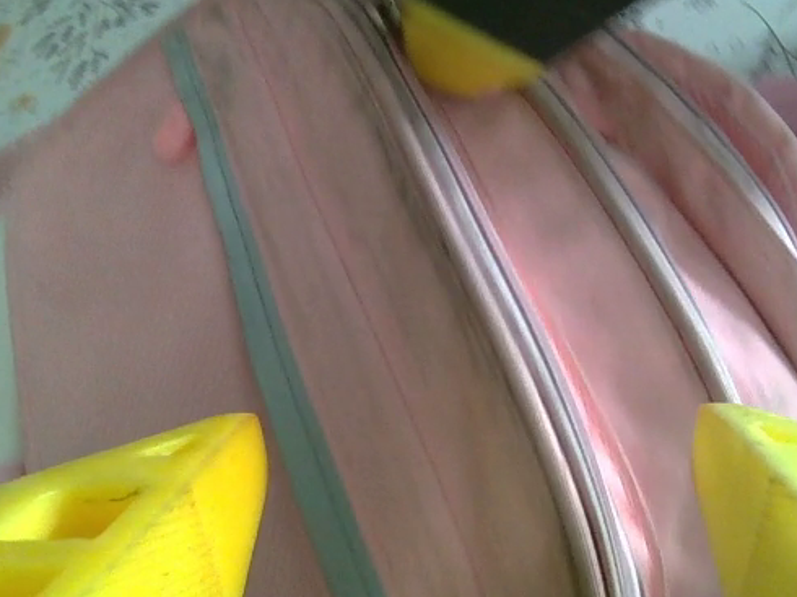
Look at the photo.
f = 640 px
Q: do i go right to grab the bag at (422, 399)?
A: no
